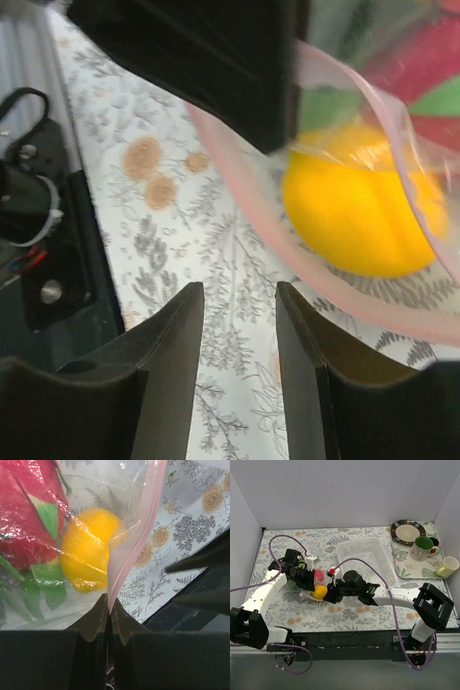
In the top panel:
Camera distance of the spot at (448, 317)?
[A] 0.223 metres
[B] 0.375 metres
A
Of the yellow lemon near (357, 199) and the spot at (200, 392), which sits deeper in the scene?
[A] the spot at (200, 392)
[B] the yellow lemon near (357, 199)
A
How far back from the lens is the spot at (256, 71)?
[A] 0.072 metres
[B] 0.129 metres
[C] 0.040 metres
B
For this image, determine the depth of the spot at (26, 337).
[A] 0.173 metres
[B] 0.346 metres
B
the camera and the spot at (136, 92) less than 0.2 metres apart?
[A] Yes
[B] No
B
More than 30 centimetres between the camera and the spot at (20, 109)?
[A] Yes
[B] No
A
